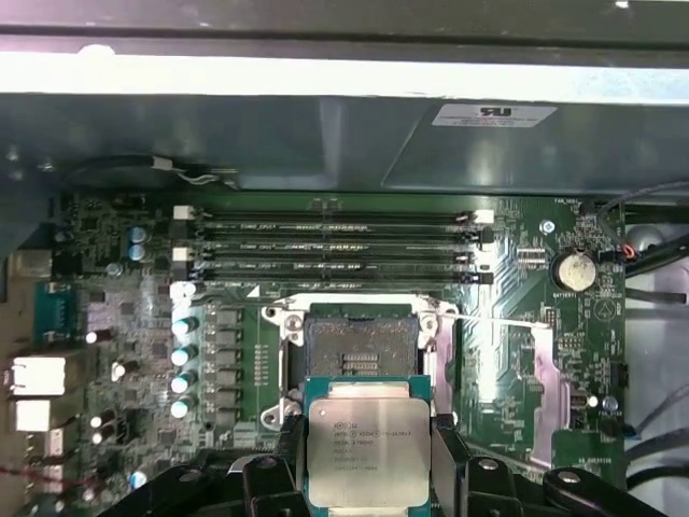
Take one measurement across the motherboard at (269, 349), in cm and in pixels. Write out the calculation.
Actual size ≈ 29.4 cm
Endpoints: (41, 356), (624, 339)
Size in pixels = √((624 − 41)² + (356 − 339)²) = 583 px
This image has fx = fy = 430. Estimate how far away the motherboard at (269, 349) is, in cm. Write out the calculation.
Distance from the camera = focal length × actual size / size in pixels = 430 × 29.4 / 583 = 21.7 cm
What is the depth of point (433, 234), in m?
0.224
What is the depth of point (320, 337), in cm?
22.2
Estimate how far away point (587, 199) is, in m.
0.228
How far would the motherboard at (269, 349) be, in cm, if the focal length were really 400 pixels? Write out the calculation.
Distance from the camera = focal length × actual size / size in pixels = 400 × 29.4 / 583 = 20.2 cm
